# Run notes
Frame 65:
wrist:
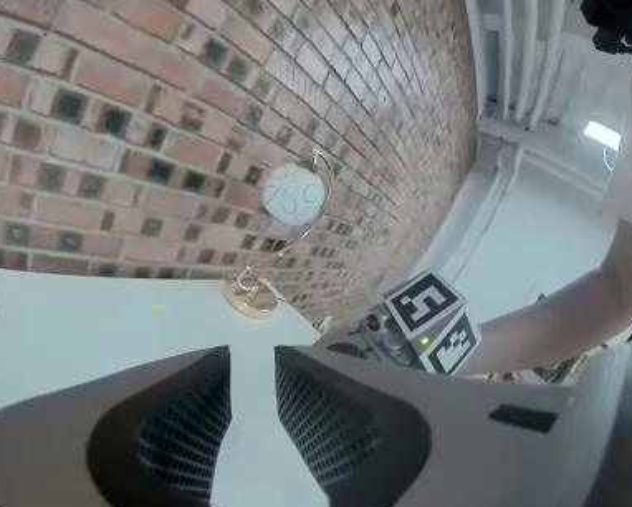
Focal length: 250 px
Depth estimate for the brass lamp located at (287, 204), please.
about 510 mm
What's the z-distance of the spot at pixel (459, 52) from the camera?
about 1146 mm
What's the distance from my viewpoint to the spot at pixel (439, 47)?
about 934 mm
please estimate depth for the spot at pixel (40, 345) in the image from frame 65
about 202 mm
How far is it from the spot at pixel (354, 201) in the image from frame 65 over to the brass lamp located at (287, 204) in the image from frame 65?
about 578 mm
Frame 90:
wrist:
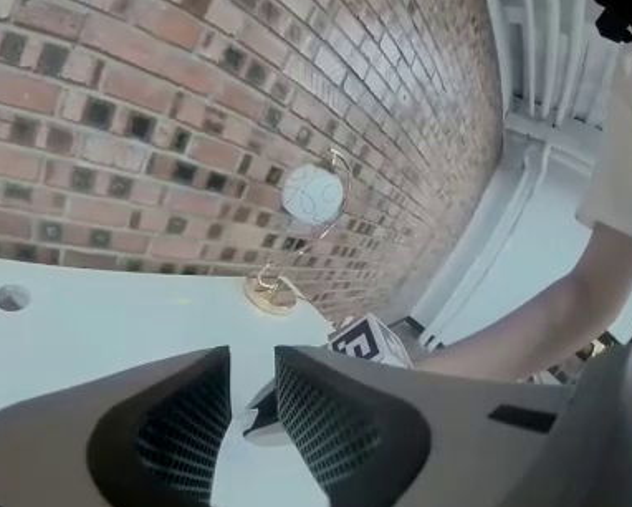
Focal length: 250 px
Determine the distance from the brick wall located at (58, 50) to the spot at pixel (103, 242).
about 370 mm
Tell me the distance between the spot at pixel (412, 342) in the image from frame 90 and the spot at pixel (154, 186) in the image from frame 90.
about 3313 mm
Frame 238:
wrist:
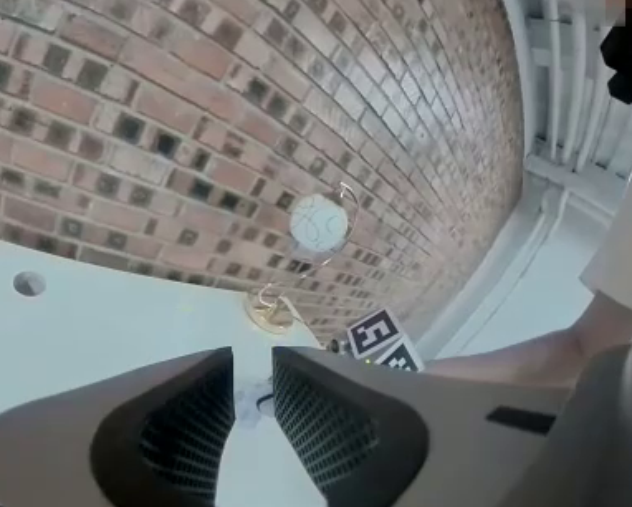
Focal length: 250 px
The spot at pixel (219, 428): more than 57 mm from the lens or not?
yes
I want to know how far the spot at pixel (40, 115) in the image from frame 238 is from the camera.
about 213 mm
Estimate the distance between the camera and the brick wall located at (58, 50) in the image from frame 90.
about 163 mm
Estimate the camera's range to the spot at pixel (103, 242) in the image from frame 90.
about 389 mm
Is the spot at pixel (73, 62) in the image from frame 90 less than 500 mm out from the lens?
yes
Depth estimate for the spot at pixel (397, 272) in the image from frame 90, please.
about 1837 mm
